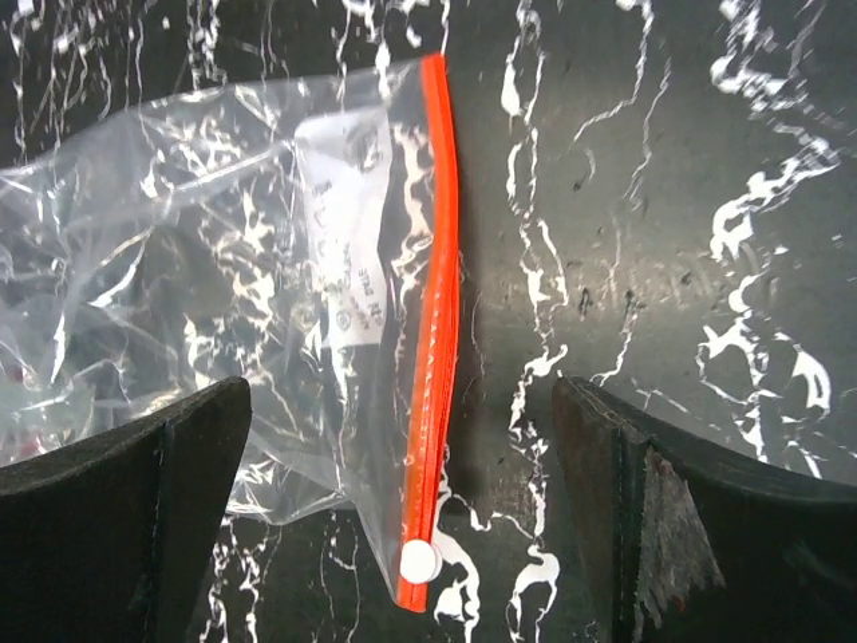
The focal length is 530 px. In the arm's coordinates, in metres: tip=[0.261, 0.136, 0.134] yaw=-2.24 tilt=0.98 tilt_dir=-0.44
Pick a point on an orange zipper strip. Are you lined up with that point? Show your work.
Orange zipper strip: at (438, 327)
Going straight down, the gripper lands at: (483, 375)
Offset right in the picture ≈ -0.013 m
Offset up in the picture ≈ 0.021 m
Picture right, in the arm's axes = (cos(yaw), sin(yaw)) = (cos(-2.24), sin(-2.24)) = (-0.620, -0.784)
Picture up, in the arm's axes = (-sin(yaw), cos(yaw)) = (0.784, -0.620)
Move = offset right × picture right + offset up × picture up = -0.013 × (-0.620, -0.784) + 0.021 × (0.784, -0.620) = (0.025, -0.003) m
Target = tip + move = (0.261, 0.136) + (0.025, -0.003) = (0.286, 0.133) m
Length of the move = √(0.025² + (-0.003)²) = 0.025 m
Lined up (within 0.02 m)? 0.025 ≥ 0.02, so no
